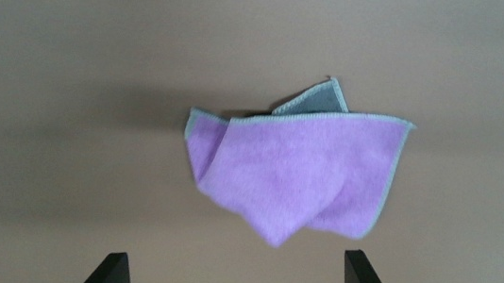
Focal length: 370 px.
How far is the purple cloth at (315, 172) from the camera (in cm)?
34.8
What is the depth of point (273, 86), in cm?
31.1
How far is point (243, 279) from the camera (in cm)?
40.8
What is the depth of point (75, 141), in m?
0.323
